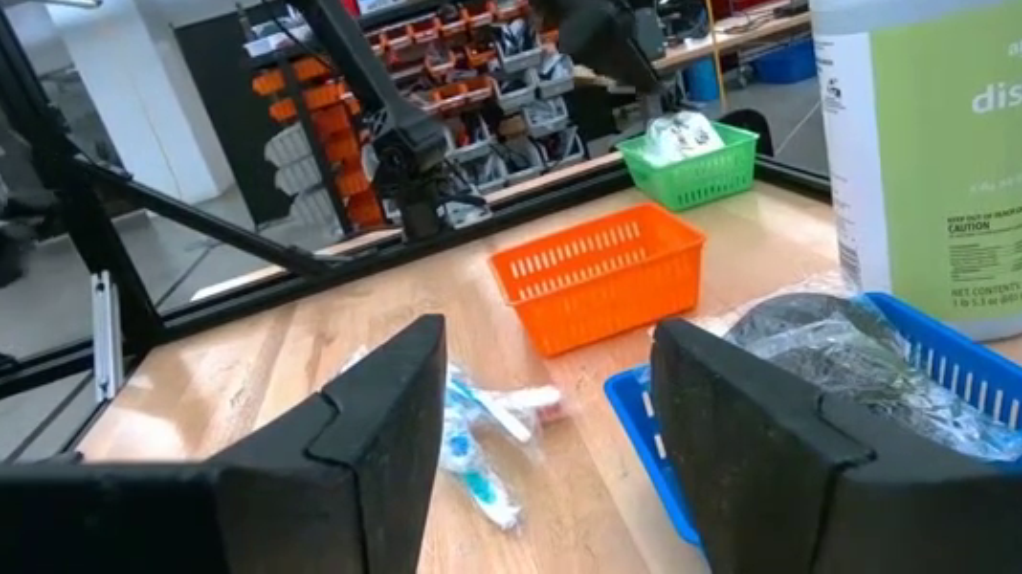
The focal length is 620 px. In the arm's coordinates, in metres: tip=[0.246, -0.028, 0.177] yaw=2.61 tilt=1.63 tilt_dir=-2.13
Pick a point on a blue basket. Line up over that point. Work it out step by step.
Blue basket: pixel (990, 381)
Where the gripper would land: below the image
Error right in the image ≈ 0.163 m
Error up in the image ≈ 0.124 m
Image right, in the arm's axes = (cos(yaw), sin(yaw)) = (cos(2.61), sin(2.61)) = (-0.862, 0.507)
Image up, in the arm's axes = (-sin(yaw), cos(yaw)) = (-0.507, -0.862)
Move = error right × image right + error up × image up = 0.163 × (-0.862, 0.507) + 0.124 × (-0.507, -0.862) = (-0.203, -0.024) m
Target = tip + move = (0.246, -0.028) + (-0.203, -0.024) = (0.043, -0.052) m
Length of the move = √((-0.203)² + (-0.024)²) = 0.204 m
Lined up before moving (within 0.02 m)? 0.204 ≥ 0.02, so no
